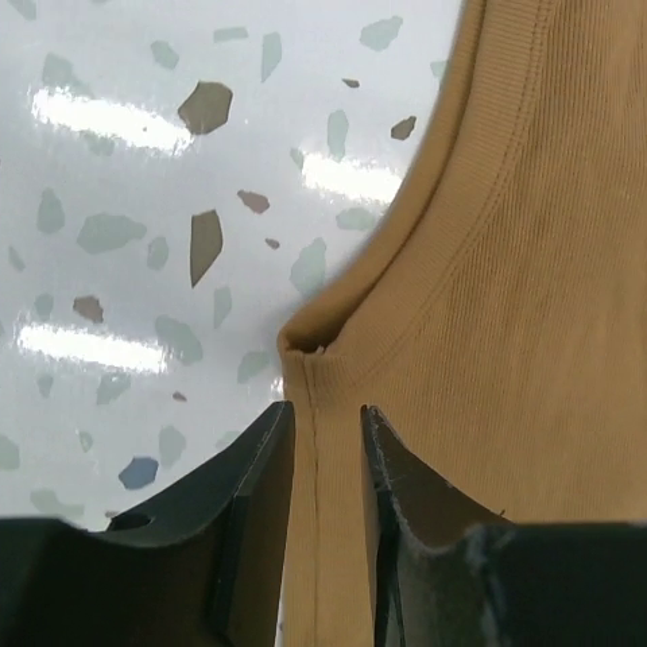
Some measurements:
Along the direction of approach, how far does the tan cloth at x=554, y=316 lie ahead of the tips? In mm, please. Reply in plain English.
Around 63mm to go.
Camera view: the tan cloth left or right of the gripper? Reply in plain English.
Confirmed: right.
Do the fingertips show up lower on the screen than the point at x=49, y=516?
No.
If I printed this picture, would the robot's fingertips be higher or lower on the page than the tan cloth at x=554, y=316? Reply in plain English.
In the picture, the robot's fingertips appear lower than the tan cloth at x=554, y=316.
